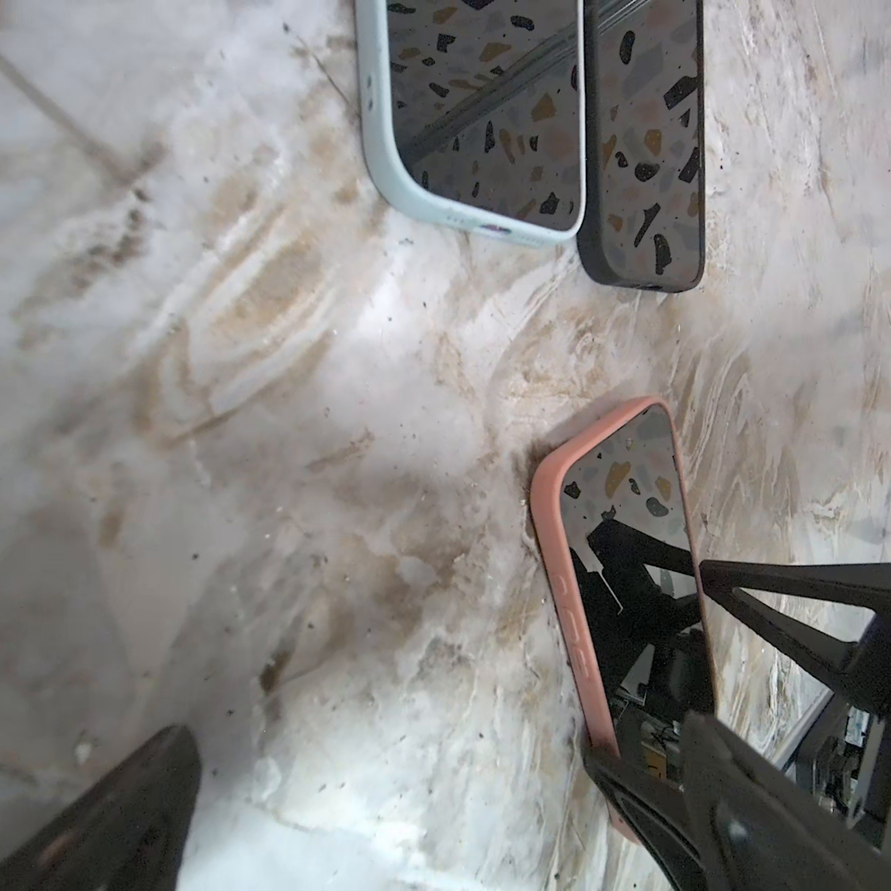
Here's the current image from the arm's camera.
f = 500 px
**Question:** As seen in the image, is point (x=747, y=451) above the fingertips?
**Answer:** Yes.

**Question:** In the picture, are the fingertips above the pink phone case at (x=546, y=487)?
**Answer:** No.

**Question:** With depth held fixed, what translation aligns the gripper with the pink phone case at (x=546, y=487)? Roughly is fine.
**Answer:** To face the pink phone case at (x=546, y=487) head-on, the hand should translate 35 millimeters right and 16 millimeters up.

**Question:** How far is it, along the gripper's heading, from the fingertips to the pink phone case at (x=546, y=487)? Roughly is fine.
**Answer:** Counting only the direction the gripper points, the pink phone case at (x=546, y=487) is ahead of the jaw tips by 69 millimeters.

